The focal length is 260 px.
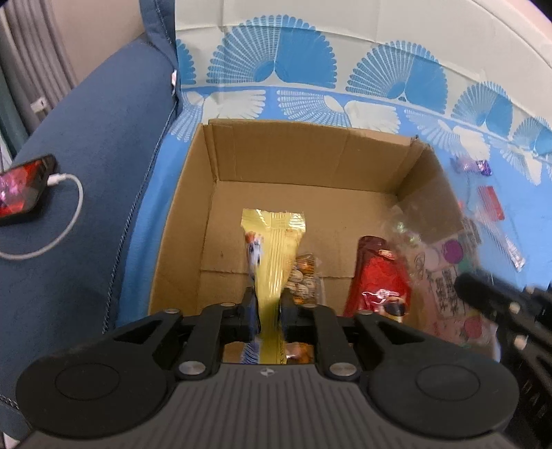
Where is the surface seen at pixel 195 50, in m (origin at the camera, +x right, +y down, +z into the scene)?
(-0.149, -0.361, 0.408)

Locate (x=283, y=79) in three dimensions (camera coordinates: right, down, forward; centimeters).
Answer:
(3.0, -32.2, 47.8)

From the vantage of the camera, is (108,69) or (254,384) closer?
(254,384)

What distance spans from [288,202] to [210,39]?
0.374m

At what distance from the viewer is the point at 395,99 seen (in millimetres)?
495

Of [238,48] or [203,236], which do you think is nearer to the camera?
[203,236]

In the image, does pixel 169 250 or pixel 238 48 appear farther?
pixel 238 48

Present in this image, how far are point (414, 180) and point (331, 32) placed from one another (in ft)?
1.159

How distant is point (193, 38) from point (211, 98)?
14.4 cm

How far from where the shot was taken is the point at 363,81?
18.57 inches

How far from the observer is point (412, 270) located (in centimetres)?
27.2

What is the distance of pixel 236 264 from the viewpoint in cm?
28.9

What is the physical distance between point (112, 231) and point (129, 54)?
377mm

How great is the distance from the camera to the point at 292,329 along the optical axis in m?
0.095

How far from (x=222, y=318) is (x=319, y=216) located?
25.4 centimetres

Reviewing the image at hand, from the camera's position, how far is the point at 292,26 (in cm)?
38.8

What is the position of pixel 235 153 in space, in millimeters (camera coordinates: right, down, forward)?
(-42, -95, 305)

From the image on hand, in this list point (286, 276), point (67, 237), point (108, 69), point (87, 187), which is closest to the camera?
point (286, 276)

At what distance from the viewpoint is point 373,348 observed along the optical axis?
0.070m

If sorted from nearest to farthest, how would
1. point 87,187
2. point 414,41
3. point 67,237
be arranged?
1. point 67,237
2. point 87,187
3. point 414,41

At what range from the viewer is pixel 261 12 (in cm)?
36.5

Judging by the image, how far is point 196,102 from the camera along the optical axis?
1.593 feet

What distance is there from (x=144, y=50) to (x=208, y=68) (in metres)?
0.146
